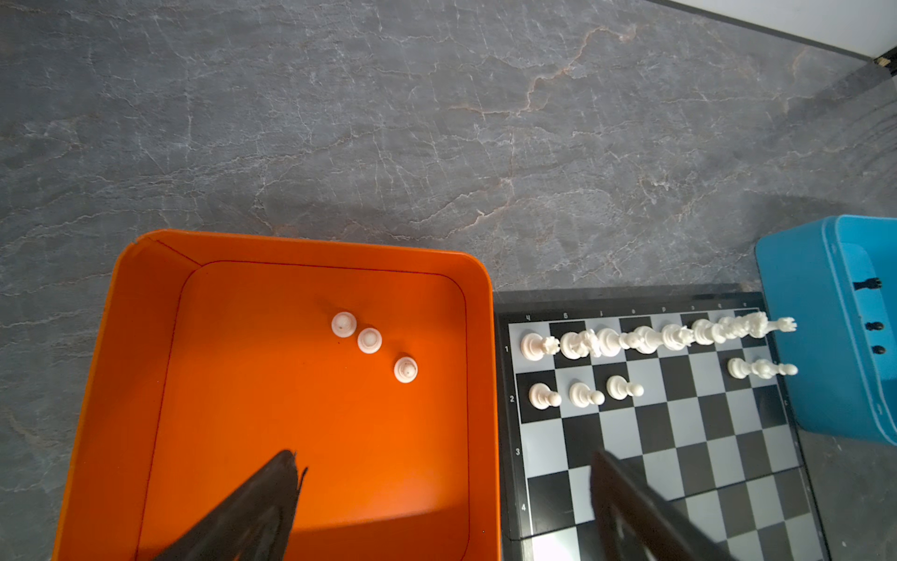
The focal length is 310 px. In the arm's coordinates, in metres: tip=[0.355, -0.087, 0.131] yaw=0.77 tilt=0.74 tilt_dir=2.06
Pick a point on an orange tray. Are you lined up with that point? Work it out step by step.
Orange tray: pixel (145, 341)
Going straight down, the gripper lands at: (397, 413)
Offset right in the picture ~ -0.134 m
Offset up in the picture ~ 0.040 m
Picture right, in the arm's axes = (cos(yaw), sin(yaw)) = (cos(0.77), sin(0.77)) = (0.718, 0.696)
Picture up, in the arm's axes = (-sin(yaw), cos(yaw)) = (-0.696, 0.718)
Move = offset right * picture right + offset up * picture up = -0.134 * (0.718, 0.696) + 0.040 * (-0.696, 0.718) = (-0.124, -0.065) m
Target = tip + move = (0.355, -0.087) + (-0.124, -0.065) = (0.231, -0.152) m
Distance to move = sqrt((-0.124)**2 + (-0.065)**2) = 0.140 m
Lined up (within 0.02 m)? 0.140 >= 0.02, so no
